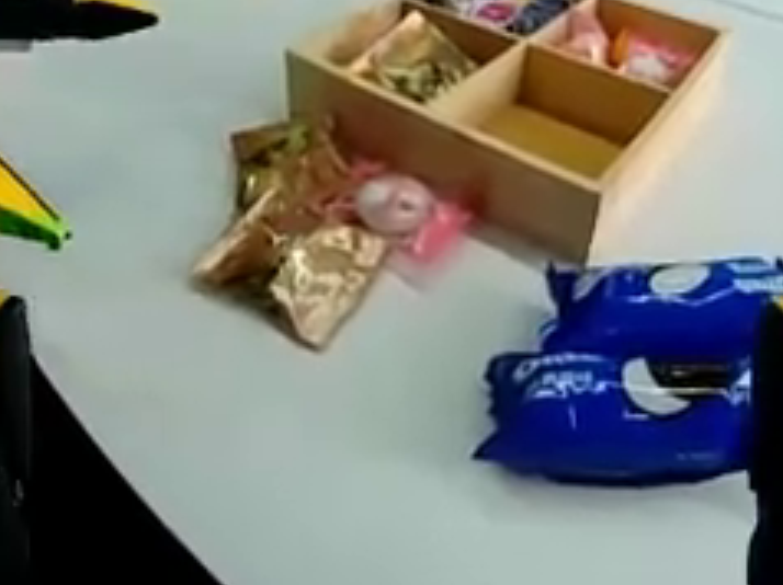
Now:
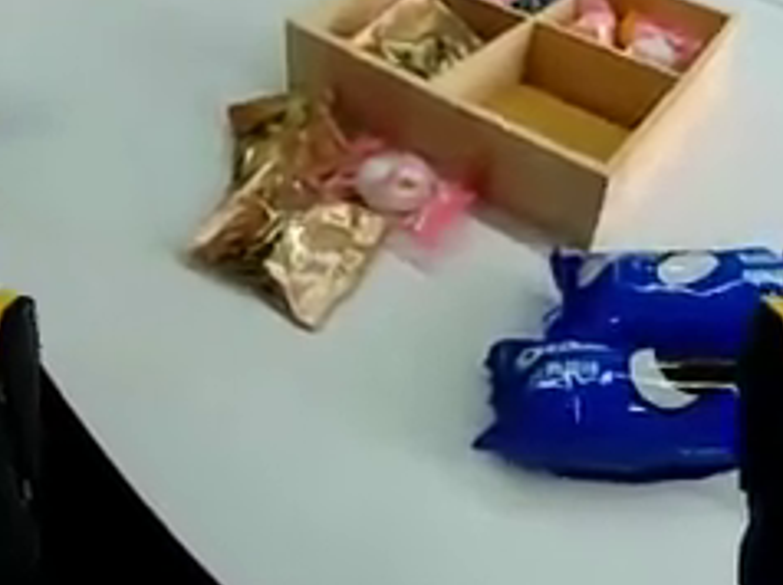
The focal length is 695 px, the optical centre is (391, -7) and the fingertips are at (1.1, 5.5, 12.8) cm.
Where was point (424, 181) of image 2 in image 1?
[422, 203]
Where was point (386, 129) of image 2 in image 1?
[385, 154]
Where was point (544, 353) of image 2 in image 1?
[541, 364]
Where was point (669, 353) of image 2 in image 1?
[664, 361]
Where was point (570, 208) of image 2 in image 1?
[565, 225]
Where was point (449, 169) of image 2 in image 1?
[446, 191]
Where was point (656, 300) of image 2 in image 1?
[649, 311]
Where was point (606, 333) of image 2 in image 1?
[602, 344]
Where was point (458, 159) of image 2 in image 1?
[455, 181]
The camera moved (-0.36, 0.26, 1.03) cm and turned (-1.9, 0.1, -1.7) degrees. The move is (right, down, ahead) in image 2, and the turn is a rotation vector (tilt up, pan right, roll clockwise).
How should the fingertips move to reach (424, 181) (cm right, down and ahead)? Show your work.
Match in image 1: (422, 203)
Lens distortion: small
With the camera's turn undone = (422, 203) rotated by (1.9, -0.1, 1.7) degrees = (415, 179)
Parallax in x = 415 - 424 = -9 px, too small to triangulate
Estimated depth ≈ 30.9 cm
Right of the camera ≈ 1.5 cm
Down from the camera ≈ 8.6 cm
Offset = (right, down, depth) - fingertips = (1.5, 8.6, 30.9) - (1.1, 5.5, 12.8) = (0.4, 3.1, 18.1) cm
Would the fingertips close on that exact spot? no
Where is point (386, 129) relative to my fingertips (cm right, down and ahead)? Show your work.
Match in image 1: (385, 154)
Lens distortion: small
With the camera's turn undone = (385, 154) rotated by (1.9, -0.1, 1.7) degrees = (379, 130)
Parallax in x = 379 - 386 = -7 px, too small to triangulate
Estimated depth ≈ 35.7 cm
Right of the camera = (x - centre x) · depth / focal length = (386 - 391) · 35.7 / 695 = -0.3 cm
Down from the camera = (y - centre y) · depth / focal length = (129 - (-7)) · 35.7 / 695 = 7.0 cm
Offset = (right, down, depth) - fingertips = (-0.3, 7.0, 35.7) - (1.1, 5.5, 12.8) = (-1.4, 1.5, 22.9) cm
Would the fingertips close on that exact spot? no
